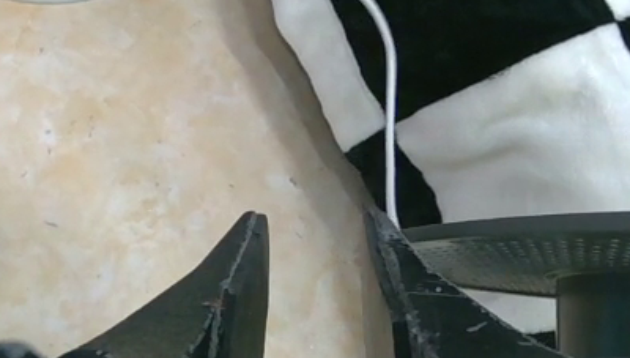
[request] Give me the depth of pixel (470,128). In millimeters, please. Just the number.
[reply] 380
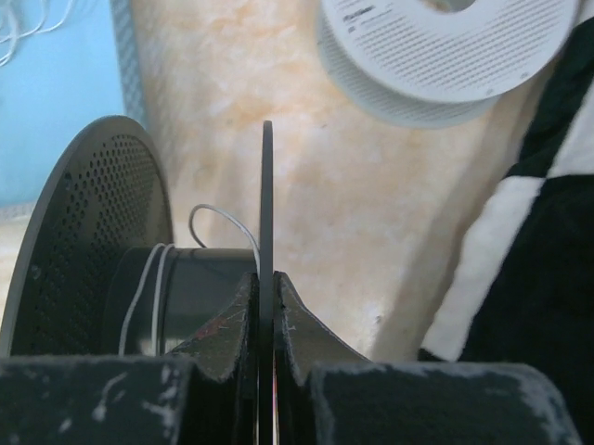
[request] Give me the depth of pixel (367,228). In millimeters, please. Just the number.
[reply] 364
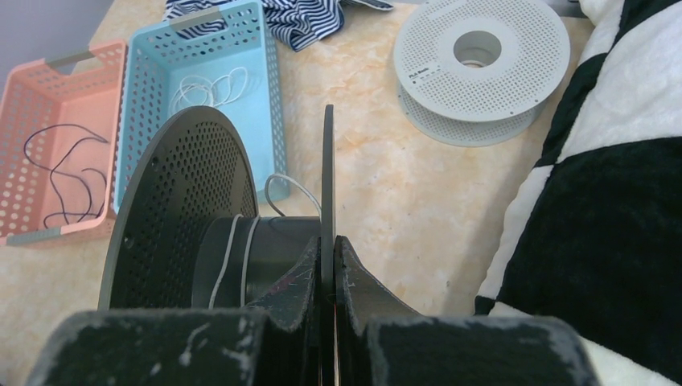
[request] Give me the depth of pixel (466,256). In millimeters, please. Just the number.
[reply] 405
